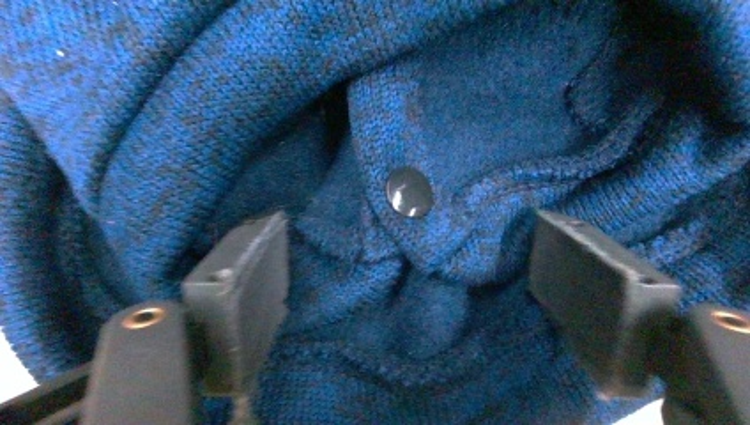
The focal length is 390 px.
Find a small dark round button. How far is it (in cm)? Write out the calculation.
Position in the image: (407, 188)
Edges: (409, 167), (409, 216)
Span in the image = 216 - 167 = 49 px
Real span ≈ 1.2 cm
Depth = focal length × real span / span in the image = 390 × 1.2 / 49 = 9.6 cm
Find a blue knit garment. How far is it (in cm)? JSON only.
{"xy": [202, 114], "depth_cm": 7.9}
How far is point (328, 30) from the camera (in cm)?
8.3
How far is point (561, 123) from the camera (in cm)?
10.0
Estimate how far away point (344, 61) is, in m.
0.082
